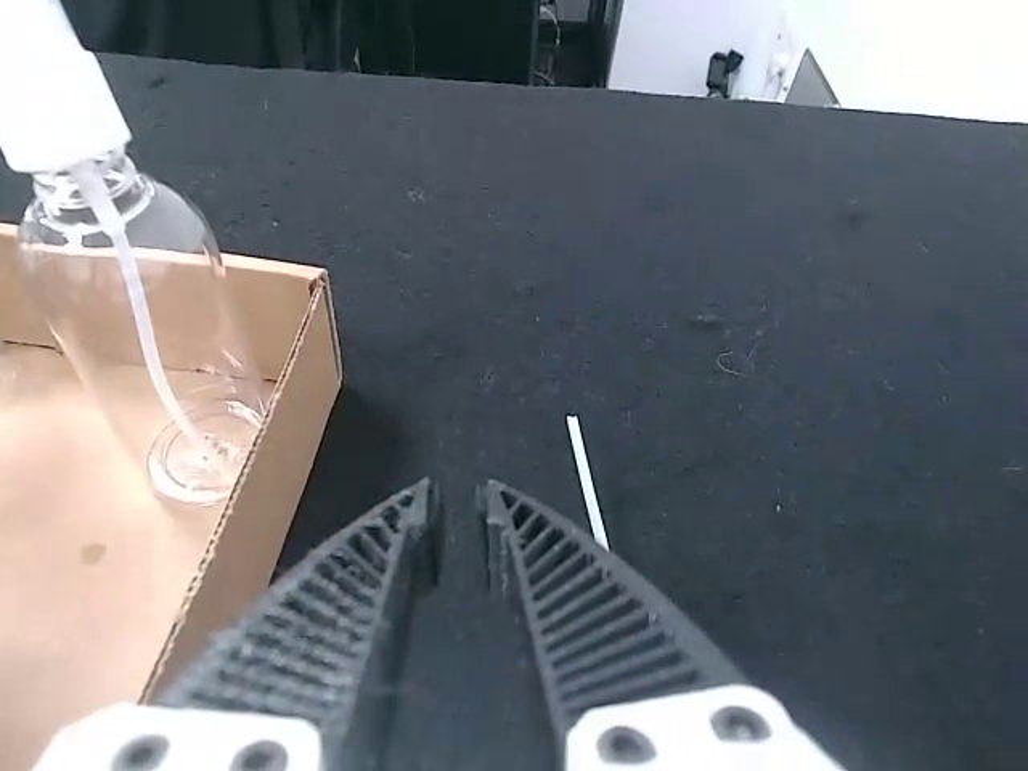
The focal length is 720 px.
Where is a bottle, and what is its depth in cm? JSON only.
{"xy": [119, 257], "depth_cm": 16.4}
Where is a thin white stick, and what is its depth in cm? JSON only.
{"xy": [572, 418], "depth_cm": 24.1}
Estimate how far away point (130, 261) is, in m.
0.17
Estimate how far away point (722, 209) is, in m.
0.31
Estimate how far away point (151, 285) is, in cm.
16.9
